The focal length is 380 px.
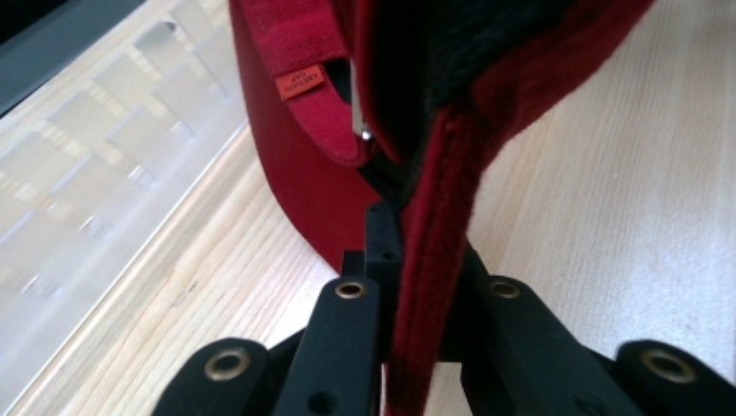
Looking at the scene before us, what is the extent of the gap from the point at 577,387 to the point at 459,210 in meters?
0.03

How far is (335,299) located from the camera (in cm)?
7.2

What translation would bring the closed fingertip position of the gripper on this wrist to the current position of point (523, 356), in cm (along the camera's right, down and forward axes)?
(1.4, 1.5, -5.6)

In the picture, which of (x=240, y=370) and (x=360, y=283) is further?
(x=360, y=283)

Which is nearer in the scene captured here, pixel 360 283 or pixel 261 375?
pixel 261 375

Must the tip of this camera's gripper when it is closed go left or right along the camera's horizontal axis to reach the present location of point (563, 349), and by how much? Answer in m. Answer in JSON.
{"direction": "right", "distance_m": 0.021}

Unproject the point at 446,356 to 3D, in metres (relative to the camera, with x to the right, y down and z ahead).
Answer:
(0.017, 0.033, 0.083)

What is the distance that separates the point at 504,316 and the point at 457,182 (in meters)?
0.03

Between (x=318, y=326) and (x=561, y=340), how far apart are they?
4.0 cm

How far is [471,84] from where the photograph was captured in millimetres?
52

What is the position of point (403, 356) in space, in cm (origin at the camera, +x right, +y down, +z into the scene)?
(0.7, 2.8, 7.2)

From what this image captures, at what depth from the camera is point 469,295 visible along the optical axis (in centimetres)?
7.8

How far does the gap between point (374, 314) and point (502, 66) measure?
1.77 inches

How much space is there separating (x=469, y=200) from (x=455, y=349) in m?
0.04

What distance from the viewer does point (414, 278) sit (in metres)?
0.07

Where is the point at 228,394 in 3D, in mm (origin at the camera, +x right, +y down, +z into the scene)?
(-19, 26, 51)

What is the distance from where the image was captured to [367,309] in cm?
6.9

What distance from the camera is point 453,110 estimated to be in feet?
0.17

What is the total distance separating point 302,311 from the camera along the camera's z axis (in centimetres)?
23.4

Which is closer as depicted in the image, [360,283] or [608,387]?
[608,387]

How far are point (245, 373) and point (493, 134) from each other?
51 millimetres

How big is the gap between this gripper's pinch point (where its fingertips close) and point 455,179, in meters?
0.06

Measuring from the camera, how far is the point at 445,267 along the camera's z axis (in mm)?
63

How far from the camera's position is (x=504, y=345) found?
0.203 feet
